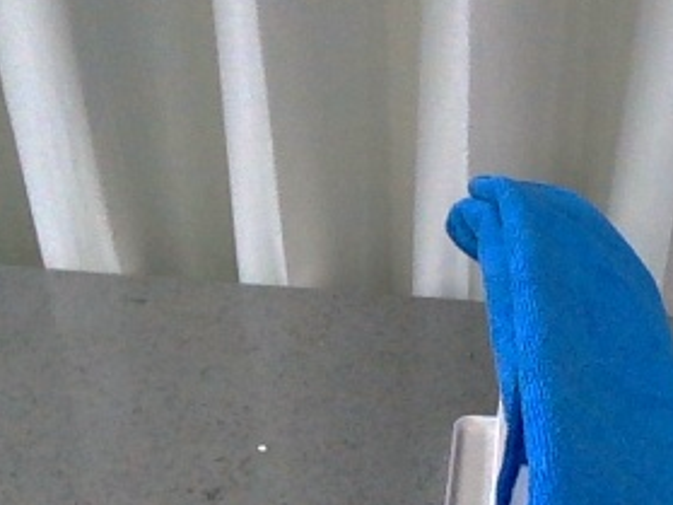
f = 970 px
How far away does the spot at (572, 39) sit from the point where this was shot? 65.4 cm
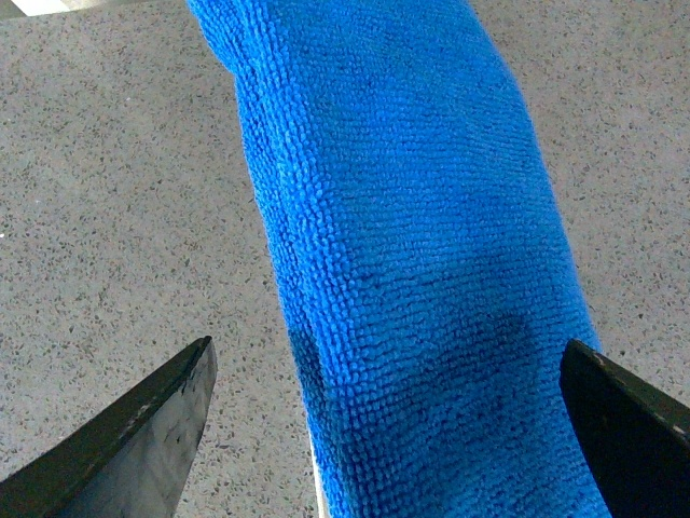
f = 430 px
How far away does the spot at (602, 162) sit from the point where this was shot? 28.0 cm
